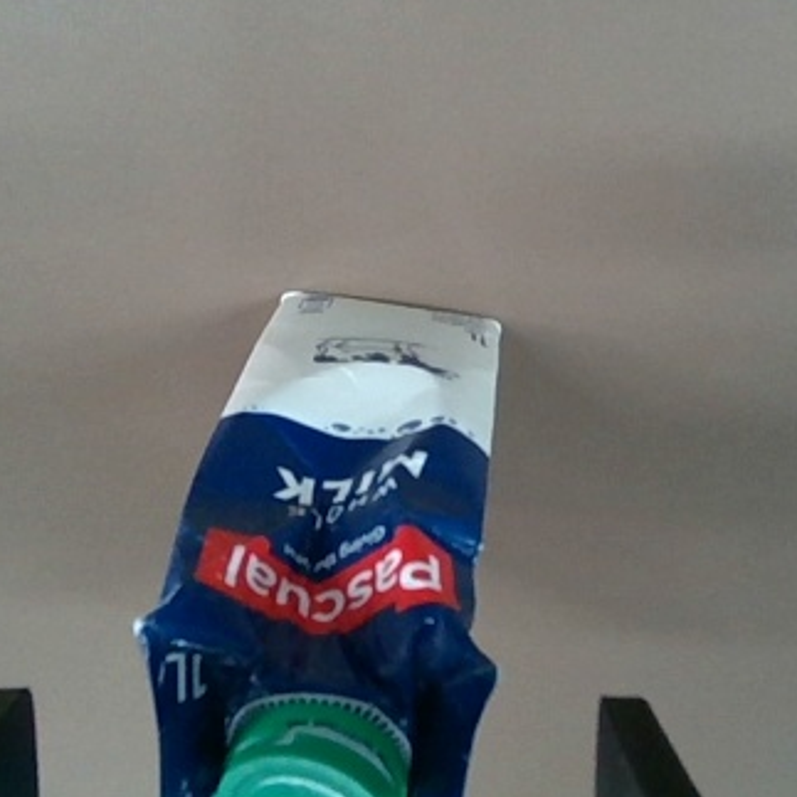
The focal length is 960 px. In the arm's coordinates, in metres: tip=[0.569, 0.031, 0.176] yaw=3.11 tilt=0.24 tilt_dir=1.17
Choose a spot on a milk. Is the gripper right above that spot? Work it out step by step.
Milk: pixel (334, 590)
Going straight down, the gripper lands at: (325, 719)
Offset right in the image ≈ 0.000 m
Offset up in the image ≈ 0.014 m
Image right, in the arm's axes = (cos(yaw), sin(yaw)) = (cos(3.11), sin(3.11)) = (-1.000, 0.032)
Image up, in the arm's axes = (-sin(yaw), cos(yaw)) = (-0.032, -1.000)
Move = offset right × image right + offset up × image up = 0.000 × (-1.000, 0.032) + 0.014 × (-0.032, -1.000) = (0.000, -0.014) m
New position = tip + move = (0.569, 0.031) + (0.000, -0.014) = (0.569, 0.017) m
Length of the move = √(0.000² + (-0.014)²) = 0.014 m
Lined up (within 0.02 m)? 0.014 < 0.02, so yes
